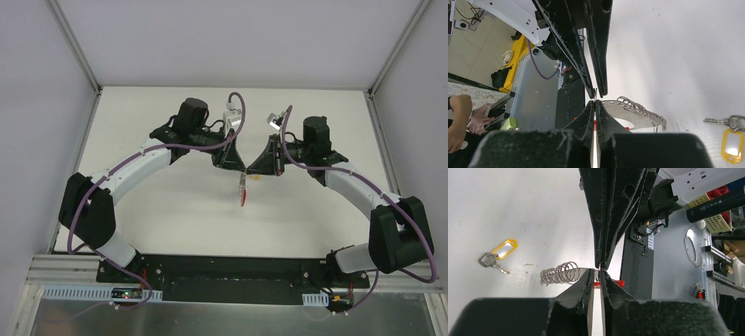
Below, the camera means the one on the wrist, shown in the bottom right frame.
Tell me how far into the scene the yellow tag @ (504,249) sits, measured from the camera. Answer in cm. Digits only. 28.7
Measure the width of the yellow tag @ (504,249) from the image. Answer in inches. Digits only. 0.9
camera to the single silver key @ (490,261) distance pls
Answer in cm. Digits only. 27.0
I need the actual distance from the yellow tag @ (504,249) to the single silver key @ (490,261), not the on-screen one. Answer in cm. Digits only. 3.2
